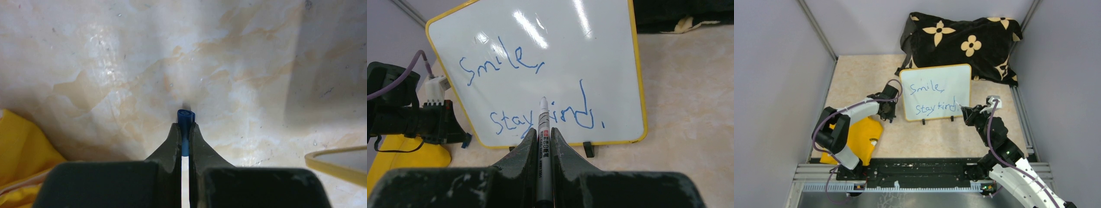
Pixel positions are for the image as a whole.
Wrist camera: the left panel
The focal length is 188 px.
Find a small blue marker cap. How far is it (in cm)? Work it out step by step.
Location: (185, 117)
Edges: (186, 109), (186, 156)
Size in the image = 156 - 109 = 47 px
Real size ~ 3.9 cm
Distance from the camera = focal length * real size / size in the image = 188 * 3.9 / 47 = 15.6 cm
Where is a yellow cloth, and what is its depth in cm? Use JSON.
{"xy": [21, 152], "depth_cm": 13.1}
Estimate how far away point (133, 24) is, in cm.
12.1
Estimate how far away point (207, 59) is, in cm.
13.2
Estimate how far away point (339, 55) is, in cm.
13.1
